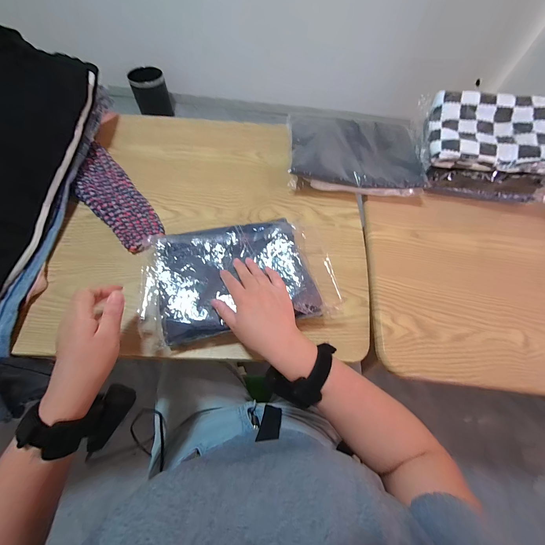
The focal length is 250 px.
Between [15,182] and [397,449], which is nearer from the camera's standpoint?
[397,449]

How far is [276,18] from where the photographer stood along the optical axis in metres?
1.94

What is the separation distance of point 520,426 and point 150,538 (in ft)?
5.18

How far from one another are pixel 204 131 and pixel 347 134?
34.6cm

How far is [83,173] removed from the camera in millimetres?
510

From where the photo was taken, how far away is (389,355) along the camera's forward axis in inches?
15.26

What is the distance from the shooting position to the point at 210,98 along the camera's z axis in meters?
2.17

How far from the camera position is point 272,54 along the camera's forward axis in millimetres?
2076

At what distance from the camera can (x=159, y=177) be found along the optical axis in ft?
1.81

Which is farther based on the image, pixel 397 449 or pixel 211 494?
pixel 397 449

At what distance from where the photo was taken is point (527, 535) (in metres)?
0.99

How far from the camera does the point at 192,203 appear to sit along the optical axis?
52.7cm

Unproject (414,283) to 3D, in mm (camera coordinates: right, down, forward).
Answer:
(265, 20, 468)

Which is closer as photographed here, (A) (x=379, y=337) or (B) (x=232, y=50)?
(A) (x=379, y=337)

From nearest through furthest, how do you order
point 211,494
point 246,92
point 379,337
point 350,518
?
point 350,518
point 211,494
point 379,337
point 246,92

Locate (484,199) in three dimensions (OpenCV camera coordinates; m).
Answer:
(0.458, -0.158, 0.544)

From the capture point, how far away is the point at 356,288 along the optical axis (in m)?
0.45

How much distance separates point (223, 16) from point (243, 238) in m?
2.31

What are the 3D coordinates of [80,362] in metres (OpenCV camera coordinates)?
(-0.197, 0.093, 0.259)

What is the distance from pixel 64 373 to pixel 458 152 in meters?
0.68

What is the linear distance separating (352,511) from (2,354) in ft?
1.61

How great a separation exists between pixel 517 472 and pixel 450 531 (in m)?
1.42

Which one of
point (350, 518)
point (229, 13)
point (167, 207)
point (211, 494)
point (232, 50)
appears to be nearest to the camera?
point (350, 518)
